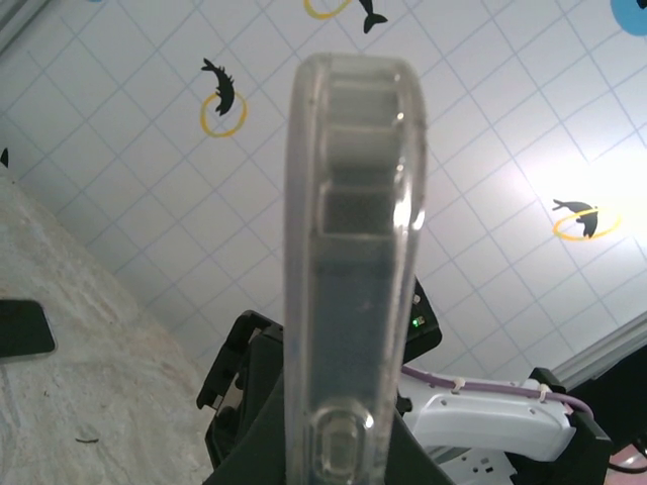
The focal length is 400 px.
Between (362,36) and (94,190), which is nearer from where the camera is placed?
(362,36)

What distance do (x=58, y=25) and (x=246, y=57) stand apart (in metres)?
0.286

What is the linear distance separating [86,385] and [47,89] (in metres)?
0.466

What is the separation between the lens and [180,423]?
0.540 m

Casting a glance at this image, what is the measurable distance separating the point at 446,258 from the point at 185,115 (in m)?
0.496

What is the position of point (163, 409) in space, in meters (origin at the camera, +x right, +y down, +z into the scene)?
(-0.216, 0.225, 0.535)

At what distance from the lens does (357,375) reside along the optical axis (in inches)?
2.36

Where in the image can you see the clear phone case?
(349,253)

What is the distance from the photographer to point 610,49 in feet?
1.979

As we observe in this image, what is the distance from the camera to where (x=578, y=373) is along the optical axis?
73.8cm

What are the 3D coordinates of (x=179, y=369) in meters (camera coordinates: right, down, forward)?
(-0.223, 0.194, 0.615)

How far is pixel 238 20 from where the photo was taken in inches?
23.30

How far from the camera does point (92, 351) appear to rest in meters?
0.502

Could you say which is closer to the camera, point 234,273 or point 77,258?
point 77,258

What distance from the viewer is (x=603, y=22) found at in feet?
1.946

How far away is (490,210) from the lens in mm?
672

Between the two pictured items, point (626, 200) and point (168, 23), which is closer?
point (168, 23)

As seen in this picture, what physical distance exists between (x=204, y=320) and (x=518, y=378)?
607 millimetres
